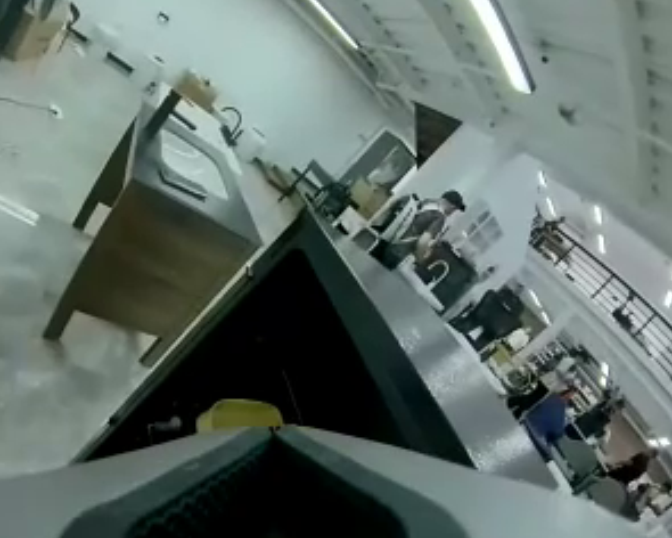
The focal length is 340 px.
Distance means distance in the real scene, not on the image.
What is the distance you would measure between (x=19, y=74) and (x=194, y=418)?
343.2cm

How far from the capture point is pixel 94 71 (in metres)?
3.386

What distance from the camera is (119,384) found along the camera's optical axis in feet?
3.703

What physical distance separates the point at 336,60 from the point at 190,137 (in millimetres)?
4628

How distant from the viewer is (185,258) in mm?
1029

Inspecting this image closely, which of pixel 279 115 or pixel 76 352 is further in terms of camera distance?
pixel 279 115

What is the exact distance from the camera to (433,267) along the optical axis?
3762mm

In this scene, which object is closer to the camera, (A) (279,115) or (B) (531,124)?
(B) (531,124)

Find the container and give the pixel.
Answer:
[238,416]

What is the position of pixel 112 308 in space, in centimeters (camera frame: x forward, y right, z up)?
(103.5, -76.5, -14.4)

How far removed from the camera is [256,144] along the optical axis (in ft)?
17.663

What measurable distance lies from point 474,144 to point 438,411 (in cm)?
433.1

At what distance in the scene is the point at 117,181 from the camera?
56.49 inches

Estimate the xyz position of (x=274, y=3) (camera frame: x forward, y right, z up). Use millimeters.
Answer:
(4437, -813, 4073)

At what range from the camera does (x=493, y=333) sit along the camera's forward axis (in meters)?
3.500

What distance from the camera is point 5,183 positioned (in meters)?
1.241

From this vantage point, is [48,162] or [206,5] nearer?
[48,162]

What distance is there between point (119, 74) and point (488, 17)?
4956 mm
